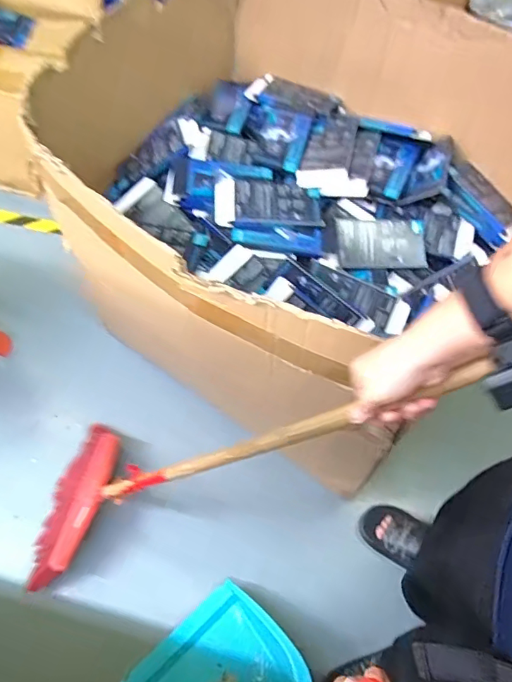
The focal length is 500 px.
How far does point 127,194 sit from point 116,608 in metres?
0.858

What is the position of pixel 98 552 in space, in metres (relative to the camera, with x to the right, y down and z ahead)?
(-0.345, 0.464, 1.064)

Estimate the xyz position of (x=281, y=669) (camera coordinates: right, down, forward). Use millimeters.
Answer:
(46, 593, 877)

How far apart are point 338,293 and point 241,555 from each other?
636 millimetres

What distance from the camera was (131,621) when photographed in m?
1.013

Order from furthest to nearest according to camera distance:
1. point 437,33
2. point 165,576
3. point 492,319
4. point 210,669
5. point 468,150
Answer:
point 468,150 → point 165,576 → point 437,33 → point 210,669 → point 492,319

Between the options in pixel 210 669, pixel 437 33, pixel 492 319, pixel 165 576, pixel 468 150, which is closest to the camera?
pixel 492 319

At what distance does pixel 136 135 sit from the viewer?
4.038 feet

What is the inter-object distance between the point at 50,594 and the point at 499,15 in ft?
7.200

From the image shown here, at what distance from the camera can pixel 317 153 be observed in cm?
105.0

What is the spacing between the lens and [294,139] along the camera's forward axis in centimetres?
106.4

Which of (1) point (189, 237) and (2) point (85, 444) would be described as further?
(2) point (85, 444)

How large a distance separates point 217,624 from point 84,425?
0.550 meters

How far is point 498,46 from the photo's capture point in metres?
0.932

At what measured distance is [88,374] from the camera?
124.8 centimetres

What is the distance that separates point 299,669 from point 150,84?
4.015 ft

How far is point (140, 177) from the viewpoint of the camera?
1.017 m

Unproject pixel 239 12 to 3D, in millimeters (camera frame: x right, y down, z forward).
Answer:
(-36, -698, 1079)

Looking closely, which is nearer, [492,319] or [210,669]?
[492,319]

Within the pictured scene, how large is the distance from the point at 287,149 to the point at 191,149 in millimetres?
202

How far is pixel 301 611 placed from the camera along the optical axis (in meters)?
1.006

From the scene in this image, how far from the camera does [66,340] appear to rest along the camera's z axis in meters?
1.304

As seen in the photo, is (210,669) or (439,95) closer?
(210,669)
